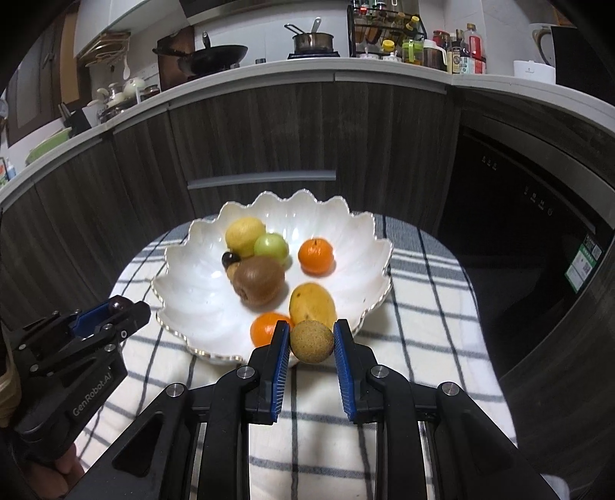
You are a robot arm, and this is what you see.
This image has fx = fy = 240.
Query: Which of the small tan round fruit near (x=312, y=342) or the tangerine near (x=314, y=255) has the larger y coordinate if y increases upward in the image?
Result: The tangerine.
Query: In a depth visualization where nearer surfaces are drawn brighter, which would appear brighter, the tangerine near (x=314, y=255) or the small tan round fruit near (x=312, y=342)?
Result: The small tan round fruit.
